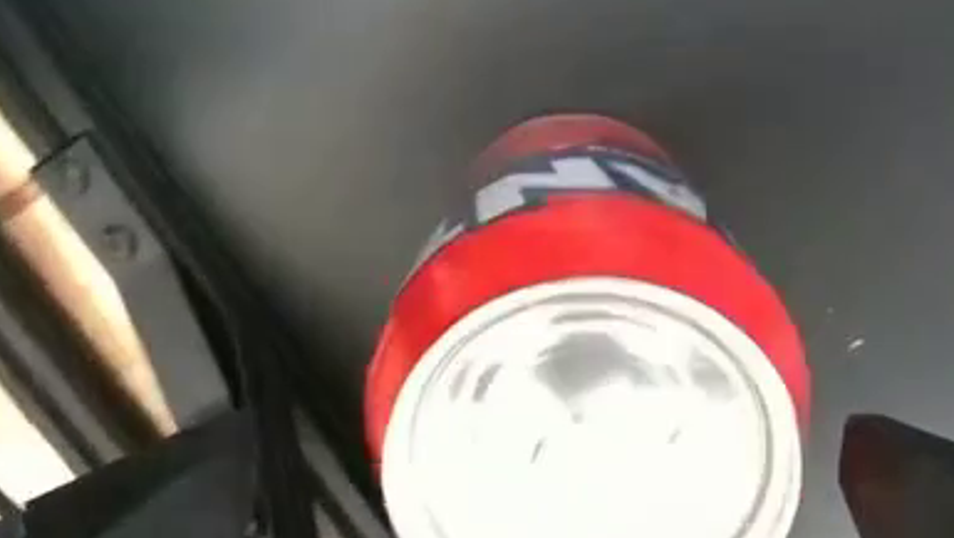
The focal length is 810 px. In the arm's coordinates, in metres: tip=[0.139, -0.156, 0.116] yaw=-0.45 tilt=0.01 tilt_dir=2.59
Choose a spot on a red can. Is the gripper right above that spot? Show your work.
Red can: at (590, 440)
Where the gripper would land: (550, 443)
Error right in the image ≈ 0.005 m
Error up in the image ≈ 0.002 m
Image right, in the arm's axes = (cos(yaw), sin(yaw)) = (cos(-0.45), sin(-0.45)) = (0.900, -0.435)
Image up, in the arm's axes = (-sin(yaw), cos(yaw)) = (0.435, 0.900)
Move = error right * image right + error up * image up = 0.005 * (0.900, -0.435) + 0.002 * (0.435, 0.900) = (0.005, 0.000) m
New position = tip + move = (0.139, -0.156) + (0.005, 0.000) = (0.144, -0.156) m
Length of the move = sqrt(0.005^2 + 0.000^2) = 0.005 m
Lined up (within 0.02 m)? 0.005 < 0.02, so yes
